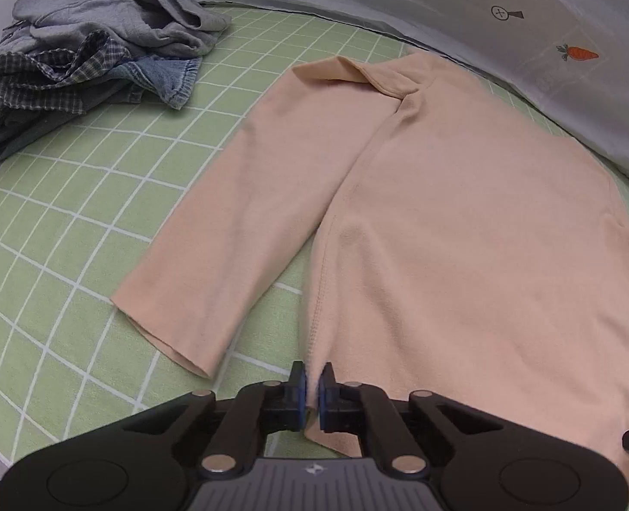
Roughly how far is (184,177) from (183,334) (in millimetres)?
121

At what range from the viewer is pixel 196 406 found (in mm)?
79

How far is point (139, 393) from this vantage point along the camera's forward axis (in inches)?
5.60

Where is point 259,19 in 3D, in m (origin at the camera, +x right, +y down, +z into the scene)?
(-0.085, -0.383, 0.410)

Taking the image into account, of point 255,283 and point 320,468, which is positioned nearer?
point 320,468

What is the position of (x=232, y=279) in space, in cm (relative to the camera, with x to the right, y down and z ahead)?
(-4.3, 1.2, 16.5)

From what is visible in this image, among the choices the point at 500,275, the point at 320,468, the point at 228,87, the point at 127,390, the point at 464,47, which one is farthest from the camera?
the point at 464,47

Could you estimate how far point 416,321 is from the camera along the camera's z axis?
0.169 meters

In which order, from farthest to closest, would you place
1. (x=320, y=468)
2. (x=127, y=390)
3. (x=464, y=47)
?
(x=464, y=47), (x=127, y=390), (x=320, y=468)

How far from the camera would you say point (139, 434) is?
0.198 feet

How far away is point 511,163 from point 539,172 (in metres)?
0.045

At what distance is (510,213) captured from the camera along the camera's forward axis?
23.2 cm

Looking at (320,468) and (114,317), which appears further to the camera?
(114,317)

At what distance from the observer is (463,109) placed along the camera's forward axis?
303 millimetres

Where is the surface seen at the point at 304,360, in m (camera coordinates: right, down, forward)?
(-0.005, 0.049, 0.145)

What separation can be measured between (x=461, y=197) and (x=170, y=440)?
241mm

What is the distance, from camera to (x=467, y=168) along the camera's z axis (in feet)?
0.822

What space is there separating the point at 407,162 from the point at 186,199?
166 millimetres

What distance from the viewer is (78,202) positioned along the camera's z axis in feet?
0.648

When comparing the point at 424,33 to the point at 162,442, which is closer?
the point at 162,442

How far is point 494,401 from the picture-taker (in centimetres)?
15.2

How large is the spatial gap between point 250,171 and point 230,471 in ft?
0.623

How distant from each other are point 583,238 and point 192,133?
381 millimetres
